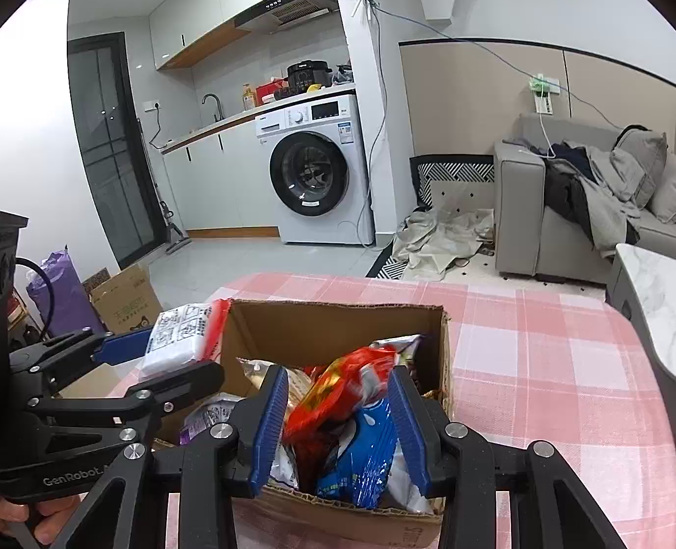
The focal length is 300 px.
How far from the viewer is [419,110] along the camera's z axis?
194.4 centimetres

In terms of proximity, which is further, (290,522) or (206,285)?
(206,285)

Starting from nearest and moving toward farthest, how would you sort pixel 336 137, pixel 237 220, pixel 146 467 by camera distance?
pixel 146 467, pixel 336 137, pixel 237 220

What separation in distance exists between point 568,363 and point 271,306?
36.3 cm

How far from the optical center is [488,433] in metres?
0.237

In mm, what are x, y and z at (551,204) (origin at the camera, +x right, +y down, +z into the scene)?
(936, -331, 1065)

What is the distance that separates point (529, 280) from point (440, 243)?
60.5cm

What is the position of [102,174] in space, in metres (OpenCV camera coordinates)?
(-2.040, -0.928, 1.940)

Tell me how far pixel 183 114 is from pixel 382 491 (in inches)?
129.01

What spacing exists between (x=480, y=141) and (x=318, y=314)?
2.175 metres

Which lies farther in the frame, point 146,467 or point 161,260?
point 161,260

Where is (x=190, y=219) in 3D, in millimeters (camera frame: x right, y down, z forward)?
(-1386, -542, 2586)

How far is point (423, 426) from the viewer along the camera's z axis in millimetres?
78

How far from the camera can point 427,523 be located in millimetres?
103

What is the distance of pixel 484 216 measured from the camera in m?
1.921

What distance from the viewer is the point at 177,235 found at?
2.657 metres

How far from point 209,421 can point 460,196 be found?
2178mm

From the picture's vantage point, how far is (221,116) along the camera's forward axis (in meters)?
2.453

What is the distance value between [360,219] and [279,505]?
177.3 cm

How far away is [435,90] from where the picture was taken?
1.820 m

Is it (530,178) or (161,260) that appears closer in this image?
(530,178)

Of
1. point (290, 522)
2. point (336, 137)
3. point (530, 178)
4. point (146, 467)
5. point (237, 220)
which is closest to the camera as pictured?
point (146, 467)

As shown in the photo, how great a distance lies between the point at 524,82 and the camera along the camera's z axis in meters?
1.495
